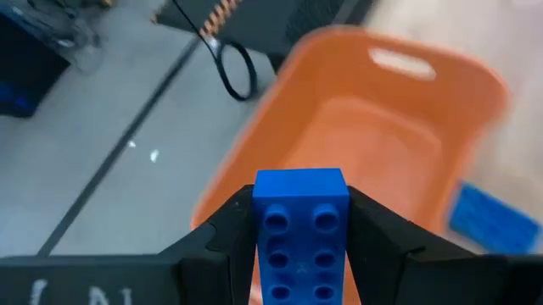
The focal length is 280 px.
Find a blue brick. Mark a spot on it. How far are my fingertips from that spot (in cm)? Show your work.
Where the fingertips would meet: at (299, 203), depth ~ 11.0 cm
Blue brick: at (485, 220), depth ~ 18.9 cm
Forward = object depth - fingertip depth = 18.9 - 11.0 = 7.9 cm
Right of the fingertips ~ 13.7 cm
Down from the fingertips ~ 2.6 cm
Distance = sqrt(forward**2 + right**2 + down**2) = sqrt(7.9**2 + 13.7**2 + 2.6**2) = 16.0 cm
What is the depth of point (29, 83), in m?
1.770
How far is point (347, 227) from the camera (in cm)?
9.2
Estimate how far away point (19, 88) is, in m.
1.736
